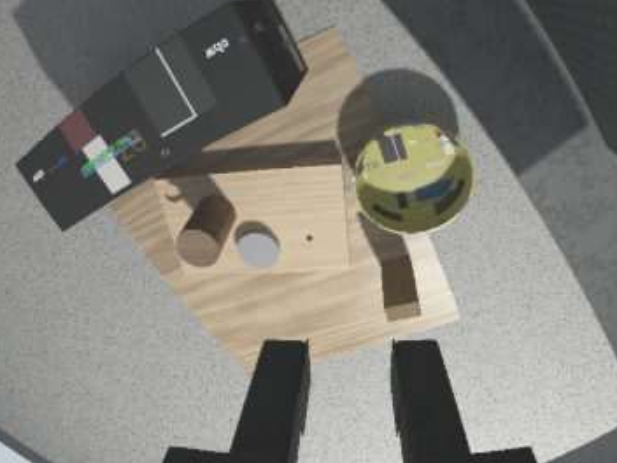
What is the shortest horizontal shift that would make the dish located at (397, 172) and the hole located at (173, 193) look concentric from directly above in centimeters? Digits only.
19.0
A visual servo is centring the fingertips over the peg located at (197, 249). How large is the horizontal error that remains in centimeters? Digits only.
12.5
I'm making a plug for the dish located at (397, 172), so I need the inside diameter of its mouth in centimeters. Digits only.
8.5
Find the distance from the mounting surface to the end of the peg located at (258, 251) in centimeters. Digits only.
0.8
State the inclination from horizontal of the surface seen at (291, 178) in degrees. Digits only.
1
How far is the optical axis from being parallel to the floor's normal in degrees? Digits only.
33
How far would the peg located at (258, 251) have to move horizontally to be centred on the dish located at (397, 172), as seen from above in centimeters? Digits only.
13.8
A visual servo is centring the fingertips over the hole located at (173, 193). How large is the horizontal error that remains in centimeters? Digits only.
15.1
